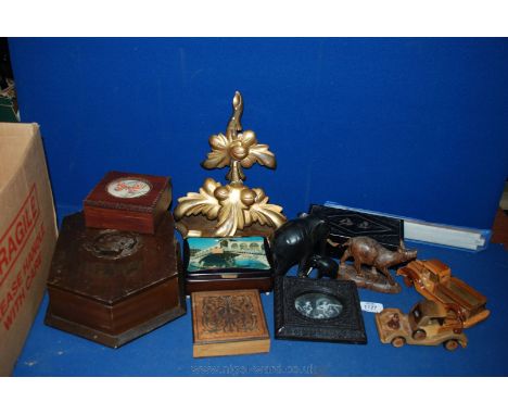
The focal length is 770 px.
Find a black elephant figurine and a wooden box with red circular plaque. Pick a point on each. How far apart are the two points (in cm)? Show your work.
Black elephant figurine: pixel (299, 243), depth ≈ 151.3 cm
Wooden box with red circular plaque: pixel (128, 202), depth ≈ 146.4 cm
Difference in the image plane ≈ 33.5 cm
Depth difference = 151.3 - 146.4 = 4.9 cm
Total distance = sqrt(difference in the image plane^2 + depth difference^2) = sqrt(33.5^2 + 4.9^2) = 33.9 cm
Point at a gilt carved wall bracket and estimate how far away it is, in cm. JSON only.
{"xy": [235, 193], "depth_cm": 157.9}
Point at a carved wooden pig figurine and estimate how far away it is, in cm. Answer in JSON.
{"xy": [376, 255], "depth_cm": 153.0}
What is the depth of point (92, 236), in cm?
146.7
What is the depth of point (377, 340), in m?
1.442
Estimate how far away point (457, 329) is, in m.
1.423
